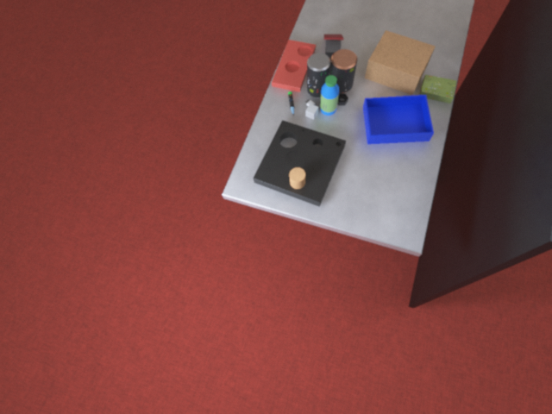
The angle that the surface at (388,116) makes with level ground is 0 deg.
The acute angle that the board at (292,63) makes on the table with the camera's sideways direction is 72 deg.
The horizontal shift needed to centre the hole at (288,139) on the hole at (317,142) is 8.5 cm.
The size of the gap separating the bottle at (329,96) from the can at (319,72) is 2.1 cm.
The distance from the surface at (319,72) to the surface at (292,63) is 18.8 cm.
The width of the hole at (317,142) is 2.9 cm.
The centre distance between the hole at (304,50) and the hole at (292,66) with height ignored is 7.4 cm.
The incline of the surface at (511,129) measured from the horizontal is 90 deg.
